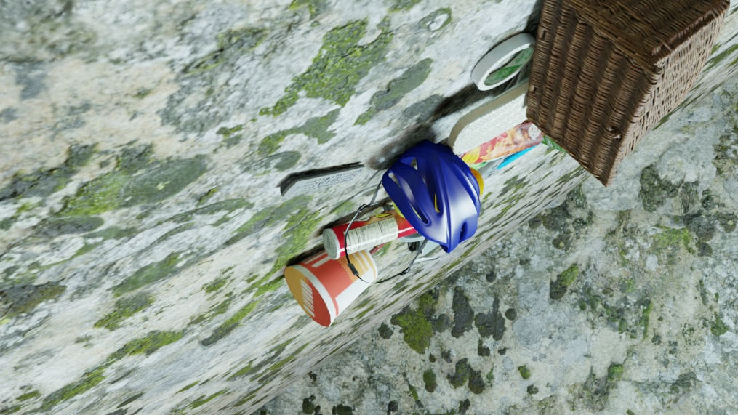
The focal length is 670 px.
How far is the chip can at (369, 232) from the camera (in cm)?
113.0
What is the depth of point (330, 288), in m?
1.121
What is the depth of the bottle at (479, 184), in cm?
117.3
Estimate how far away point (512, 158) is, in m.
1.331
